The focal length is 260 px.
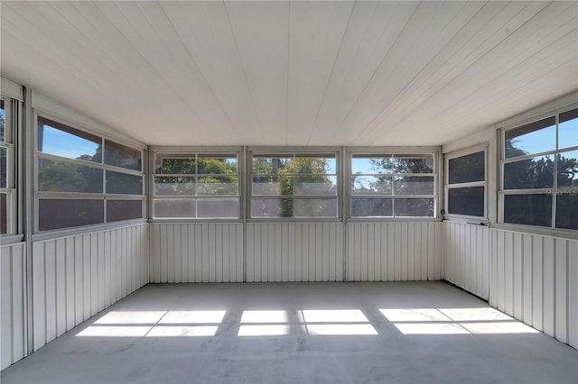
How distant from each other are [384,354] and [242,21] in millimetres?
2967

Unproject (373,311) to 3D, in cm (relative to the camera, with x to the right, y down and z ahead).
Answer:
(112, 159, 342)

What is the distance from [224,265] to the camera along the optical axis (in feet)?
15.4

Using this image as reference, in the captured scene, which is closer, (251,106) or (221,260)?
(251,106)

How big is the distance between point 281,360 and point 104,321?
7.62 ft

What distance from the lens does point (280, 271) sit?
15.6 feet

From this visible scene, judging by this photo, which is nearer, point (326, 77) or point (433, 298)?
point (326, 77)

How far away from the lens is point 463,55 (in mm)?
1815

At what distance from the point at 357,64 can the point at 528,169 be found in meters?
2.72

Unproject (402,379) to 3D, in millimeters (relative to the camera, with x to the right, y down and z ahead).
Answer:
(936, 1555, 2123)

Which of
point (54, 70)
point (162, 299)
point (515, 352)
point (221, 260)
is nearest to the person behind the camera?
point (54, 70)

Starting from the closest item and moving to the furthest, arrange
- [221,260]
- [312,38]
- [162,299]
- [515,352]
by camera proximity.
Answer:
[312,38]
[515,352]
[162,299]
[221,260]

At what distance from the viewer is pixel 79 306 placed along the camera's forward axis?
304cm

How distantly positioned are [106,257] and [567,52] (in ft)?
16.8

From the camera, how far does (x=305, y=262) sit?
4.77 metres

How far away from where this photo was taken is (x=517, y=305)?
316cm

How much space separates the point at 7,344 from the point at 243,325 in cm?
208

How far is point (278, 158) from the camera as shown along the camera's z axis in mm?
4914

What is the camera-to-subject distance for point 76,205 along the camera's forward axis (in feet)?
10.3

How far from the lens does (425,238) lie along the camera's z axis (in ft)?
15.8

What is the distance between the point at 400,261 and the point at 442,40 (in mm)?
4042

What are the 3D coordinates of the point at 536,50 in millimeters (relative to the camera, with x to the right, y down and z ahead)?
(1691, -967, 1760)

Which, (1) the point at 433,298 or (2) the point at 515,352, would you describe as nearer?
(2) the point at 515,352
